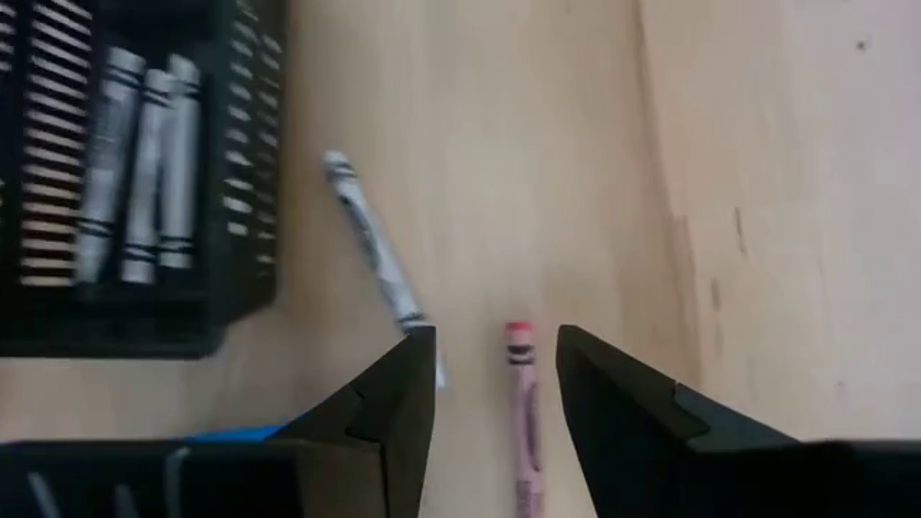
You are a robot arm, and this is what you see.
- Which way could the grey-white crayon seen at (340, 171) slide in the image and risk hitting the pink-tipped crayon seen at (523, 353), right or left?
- right
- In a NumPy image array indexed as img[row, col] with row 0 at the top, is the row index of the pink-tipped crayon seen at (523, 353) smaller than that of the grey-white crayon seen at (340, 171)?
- no
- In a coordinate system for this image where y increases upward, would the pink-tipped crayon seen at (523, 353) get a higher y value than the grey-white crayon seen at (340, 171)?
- no
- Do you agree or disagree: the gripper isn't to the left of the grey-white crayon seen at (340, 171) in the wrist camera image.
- agree
